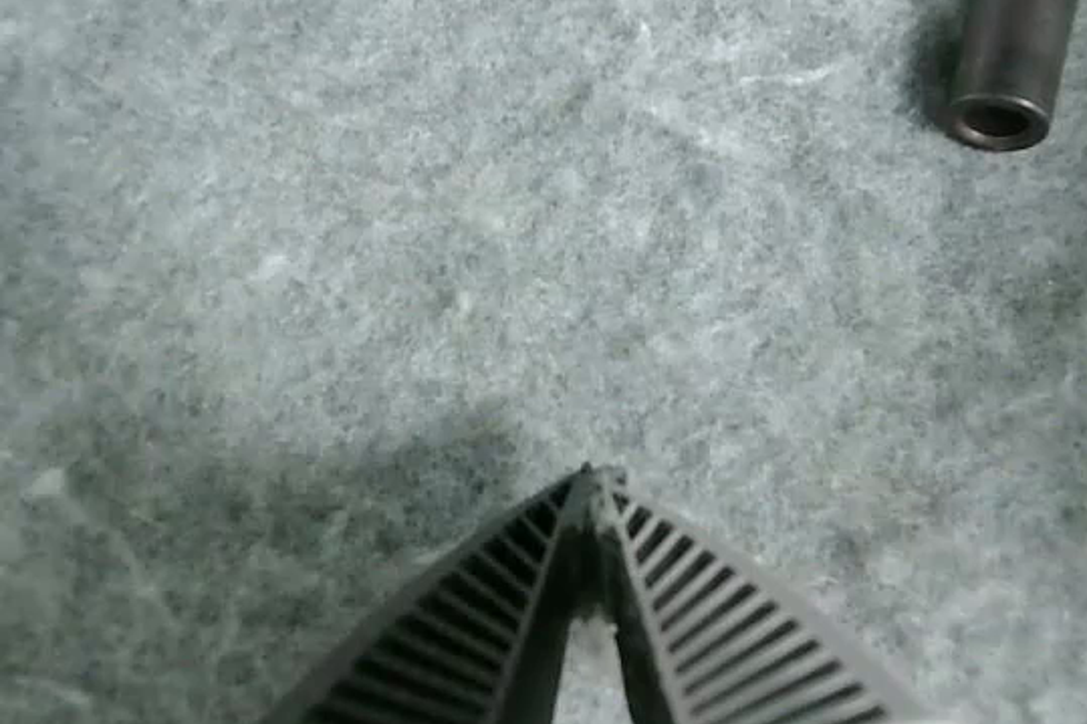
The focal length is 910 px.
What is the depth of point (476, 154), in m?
0.162
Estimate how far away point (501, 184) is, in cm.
16.1
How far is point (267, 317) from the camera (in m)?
0.156
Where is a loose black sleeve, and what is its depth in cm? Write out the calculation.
Location: (1013, 41)
Edges: (963, 27), (1065, 52)
Apparent size = √((1065 − 963)² + (52 − 27)²) = 105 px
Actual size ≈ 1.7 cm
Distance = focal length × actual size ÷ apparent size = 910 × 1.7 ÷ 105 = 14.7 cm
